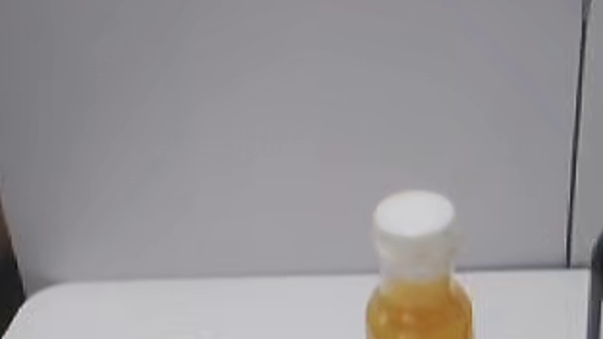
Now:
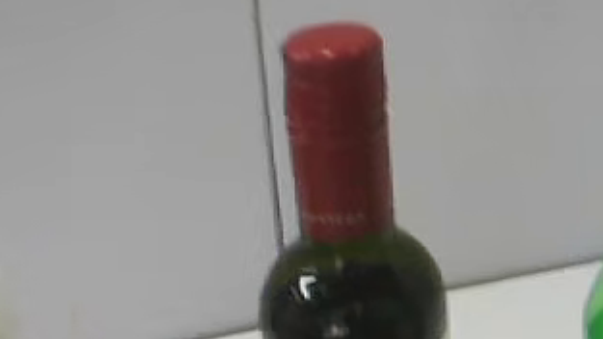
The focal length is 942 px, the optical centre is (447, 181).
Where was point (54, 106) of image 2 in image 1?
[447, 96]
